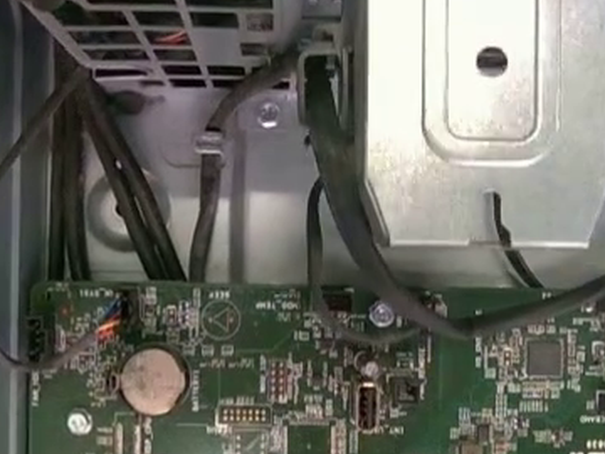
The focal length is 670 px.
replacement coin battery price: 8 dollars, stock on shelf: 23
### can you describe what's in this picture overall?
it's the inside of a computer case, with a green circuit board along the bottom that has a round silver coin battery on it. several dark cables run across the metal back panel and over the board. a big silver metal bracket or cage sits at the upper right, and a grey grille is at the upper left.

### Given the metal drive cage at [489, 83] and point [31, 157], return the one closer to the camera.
The metal drive cage at [489, 83].

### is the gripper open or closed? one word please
unseen

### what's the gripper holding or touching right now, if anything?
no gripper is visible

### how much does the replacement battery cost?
the replacement battery costs 8 dollars.

